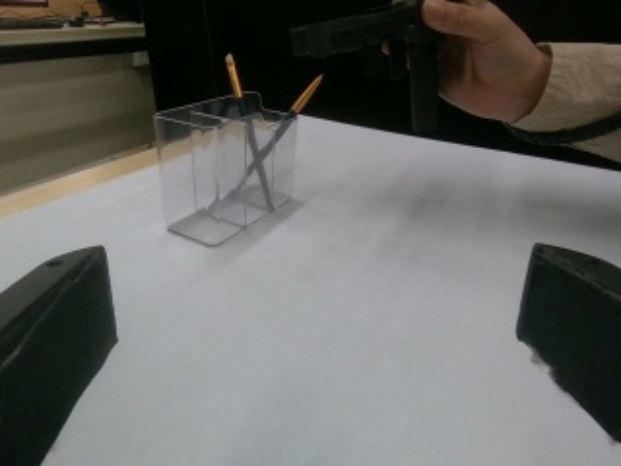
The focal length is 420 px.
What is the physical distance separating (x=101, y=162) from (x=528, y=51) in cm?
174.1

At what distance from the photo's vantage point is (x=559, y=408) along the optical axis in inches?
9.03

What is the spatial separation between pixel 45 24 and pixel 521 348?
1776 millimetres

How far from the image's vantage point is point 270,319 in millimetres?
271

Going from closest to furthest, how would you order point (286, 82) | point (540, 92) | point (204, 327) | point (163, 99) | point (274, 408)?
1. point (274, 408)
2. point (204, 327)
3. point (540, 92)
4. point (286, 82)
5. point (163, 99)

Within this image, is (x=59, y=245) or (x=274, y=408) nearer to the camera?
(x=274, y=408)

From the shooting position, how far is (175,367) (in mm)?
227

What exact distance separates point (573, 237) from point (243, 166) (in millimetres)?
305

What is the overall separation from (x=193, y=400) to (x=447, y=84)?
33.3 centimetres

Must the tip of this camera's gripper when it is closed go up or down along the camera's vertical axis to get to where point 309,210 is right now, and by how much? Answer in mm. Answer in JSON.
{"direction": "up", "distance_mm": 29}

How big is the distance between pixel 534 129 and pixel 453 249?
0.448ft

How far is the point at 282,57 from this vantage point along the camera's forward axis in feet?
4.148

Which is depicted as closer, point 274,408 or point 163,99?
point 274,408

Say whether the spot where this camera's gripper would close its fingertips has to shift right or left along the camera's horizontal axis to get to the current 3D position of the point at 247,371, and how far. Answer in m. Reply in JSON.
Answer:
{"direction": "left", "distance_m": 0.035}

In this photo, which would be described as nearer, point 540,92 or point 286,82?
point 540,92

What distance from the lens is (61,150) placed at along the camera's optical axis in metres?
1.542

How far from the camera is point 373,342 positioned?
0.261m

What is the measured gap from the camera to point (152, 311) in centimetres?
26.7

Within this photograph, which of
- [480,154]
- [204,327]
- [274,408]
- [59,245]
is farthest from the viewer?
[480,154]

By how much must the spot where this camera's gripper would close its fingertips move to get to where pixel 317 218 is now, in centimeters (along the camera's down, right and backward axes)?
(-2.1, 0.6, -28.8)

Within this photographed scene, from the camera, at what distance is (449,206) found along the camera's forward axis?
0.445 m

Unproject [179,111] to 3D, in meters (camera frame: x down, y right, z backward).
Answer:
(-0.099, -0.107, -0.334)

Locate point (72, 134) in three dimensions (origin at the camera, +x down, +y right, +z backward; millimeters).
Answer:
(-384, -931, -1567)

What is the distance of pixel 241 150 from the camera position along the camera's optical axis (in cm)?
33.1

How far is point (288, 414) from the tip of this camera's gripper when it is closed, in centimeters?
12.7

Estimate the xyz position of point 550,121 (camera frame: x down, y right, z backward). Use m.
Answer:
(-0.097, 0.206, -0.381)

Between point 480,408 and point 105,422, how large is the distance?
0.188 m
